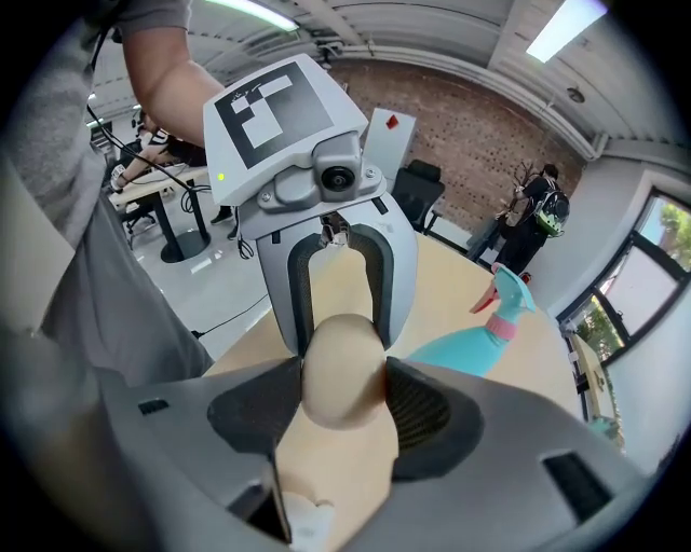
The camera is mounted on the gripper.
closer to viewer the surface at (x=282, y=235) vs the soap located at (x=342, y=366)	The soap located at (x=342, y=366).
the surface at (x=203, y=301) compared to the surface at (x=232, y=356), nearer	The surface at (x=232, y=356).
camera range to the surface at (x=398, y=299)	0.12 metres.
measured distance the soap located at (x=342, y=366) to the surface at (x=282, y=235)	0.10 metres.
